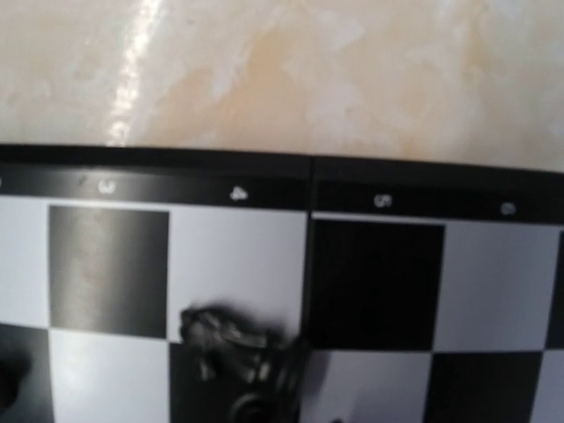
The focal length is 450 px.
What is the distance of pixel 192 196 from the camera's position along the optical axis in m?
0.10

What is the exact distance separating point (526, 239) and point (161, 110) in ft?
0.33

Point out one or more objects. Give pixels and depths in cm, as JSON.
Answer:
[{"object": "board", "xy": [238, 251], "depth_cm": 10.3}]

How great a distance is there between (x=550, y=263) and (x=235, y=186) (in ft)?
0.27

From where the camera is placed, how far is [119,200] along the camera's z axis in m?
0.10

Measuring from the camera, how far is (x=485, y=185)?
10.2 centimetres

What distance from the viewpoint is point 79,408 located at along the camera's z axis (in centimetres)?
10.7

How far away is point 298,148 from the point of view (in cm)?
11.8

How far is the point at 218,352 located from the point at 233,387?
14 millimetres

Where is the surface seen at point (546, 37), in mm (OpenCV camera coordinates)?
(79, -51, 115)

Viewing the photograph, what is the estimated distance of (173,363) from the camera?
0.346 ft

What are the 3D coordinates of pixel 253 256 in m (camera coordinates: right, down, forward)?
(-0.006, 0.010, 0.104)

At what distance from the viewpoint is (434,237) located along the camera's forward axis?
10.3 centimetres

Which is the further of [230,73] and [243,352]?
[230,73]

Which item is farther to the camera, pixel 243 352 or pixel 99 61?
pixel 99 61

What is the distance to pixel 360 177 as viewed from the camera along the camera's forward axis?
10.2 centimetres

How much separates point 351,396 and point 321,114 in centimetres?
7.3
